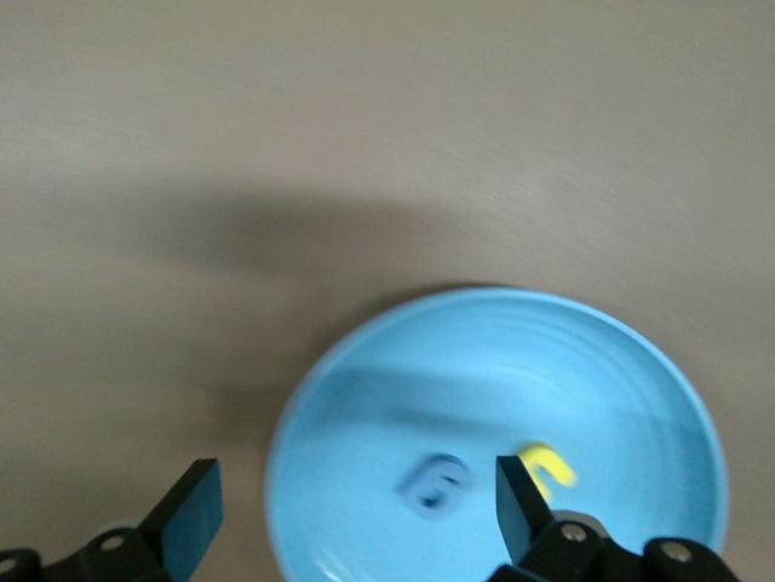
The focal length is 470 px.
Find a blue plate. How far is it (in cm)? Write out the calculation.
Pixel: (484, 302)
Endpoints: (269, 460), (705, 406)
Size in the image = √((705 − 269)² + (460 − 406)²) = 439 px
True size ≈ 18.3 cm
Distance from the camera = focal length × true size / size in the image = 470 × 18.3 / 439 = 19.6 cm
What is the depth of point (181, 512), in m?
0.119
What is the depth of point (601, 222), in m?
0.206
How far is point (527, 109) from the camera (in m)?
0.201
